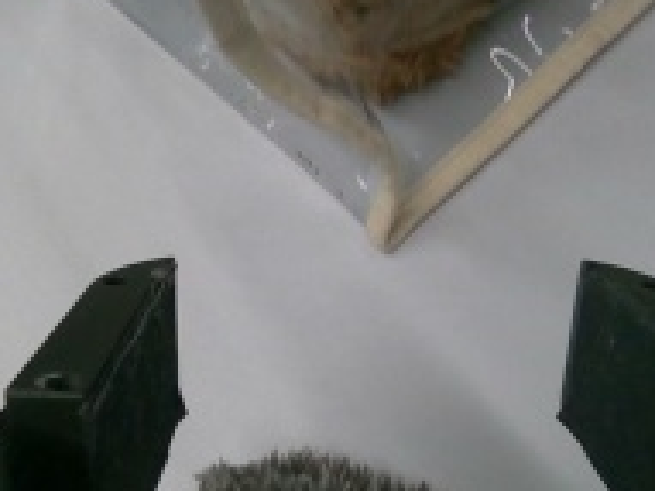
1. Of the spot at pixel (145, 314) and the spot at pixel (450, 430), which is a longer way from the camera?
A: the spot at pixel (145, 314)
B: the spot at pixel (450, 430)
B
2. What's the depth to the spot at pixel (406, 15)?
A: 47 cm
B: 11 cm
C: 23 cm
C
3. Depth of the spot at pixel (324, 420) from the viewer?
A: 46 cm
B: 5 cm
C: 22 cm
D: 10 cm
C
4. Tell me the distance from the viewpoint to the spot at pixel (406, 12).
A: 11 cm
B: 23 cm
B
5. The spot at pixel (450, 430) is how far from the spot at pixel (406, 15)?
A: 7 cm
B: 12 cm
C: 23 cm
B
